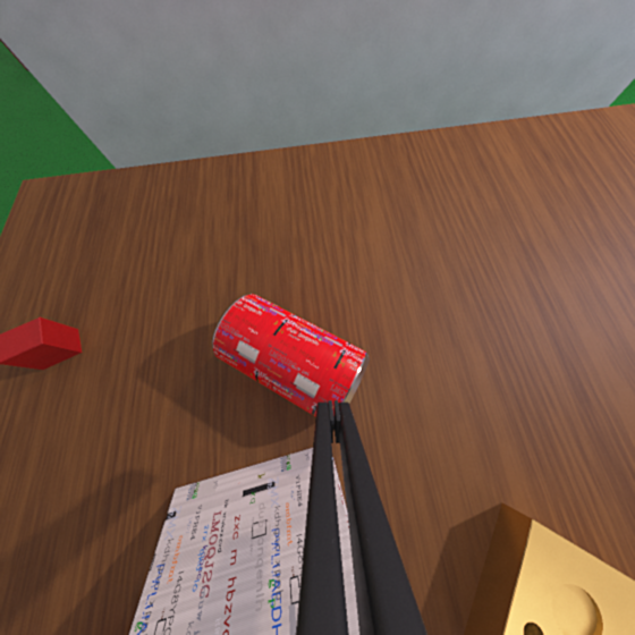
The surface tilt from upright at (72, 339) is 0°.
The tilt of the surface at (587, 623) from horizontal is 0°.
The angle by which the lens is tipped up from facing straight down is 20°.
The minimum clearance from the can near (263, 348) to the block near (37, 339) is 0.160 meters.
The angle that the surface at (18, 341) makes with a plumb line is 90°.
